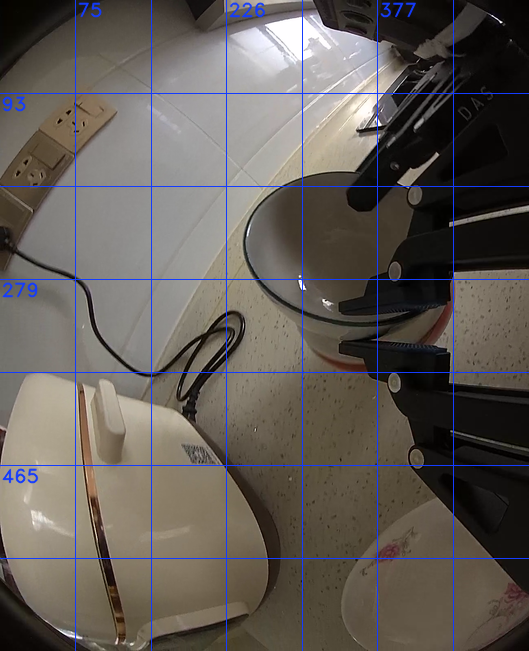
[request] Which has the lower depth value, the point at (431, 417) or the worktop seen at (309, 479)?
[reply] the point at (431, 417)
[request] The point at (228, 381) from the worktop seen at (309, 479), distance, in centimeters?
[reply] 15.2 centimetres
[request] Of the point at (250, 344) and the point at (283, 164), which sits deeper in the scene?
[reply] the point at (283, 164)
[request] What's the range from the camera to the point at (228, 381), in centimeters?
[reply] 28.9 centimetres
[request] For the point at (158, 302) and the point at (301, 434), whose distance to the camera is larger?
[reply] the point at (158, 302)
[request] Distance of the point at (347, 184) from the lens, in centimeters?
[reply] 13.7 centimetres
